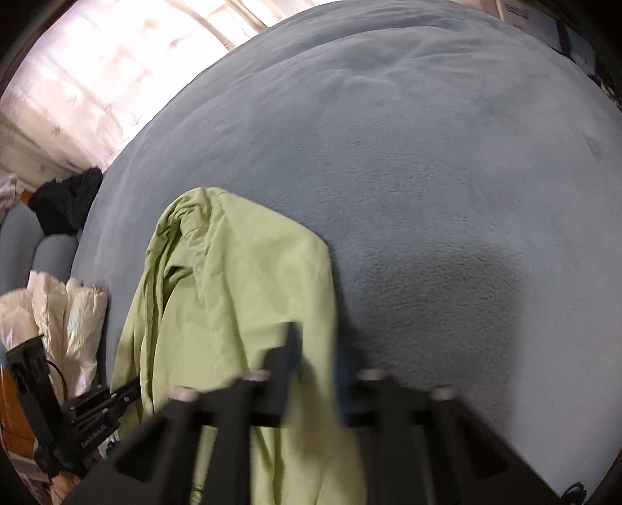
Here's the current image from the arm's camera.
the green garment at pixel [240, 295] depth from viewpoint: 14.9 centimetres
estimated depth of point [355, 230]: 13.9 centimetres
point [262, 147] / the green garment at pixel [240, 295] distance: 14.1 centimetres
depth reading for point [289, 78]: 23.1 centimetres
